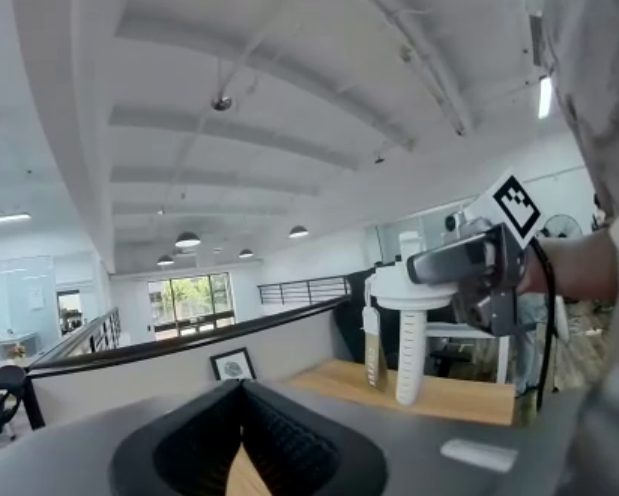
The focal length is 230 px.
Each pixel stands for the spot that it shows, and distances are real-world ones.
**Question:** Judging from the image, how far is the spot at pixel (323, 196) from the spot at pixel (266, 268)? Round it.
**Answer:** 3.0 m

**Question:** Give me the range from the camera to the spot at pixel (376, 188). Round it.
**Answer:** 6.4 m

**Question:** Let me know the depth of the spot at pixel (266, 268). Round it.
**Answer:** 7.5 m

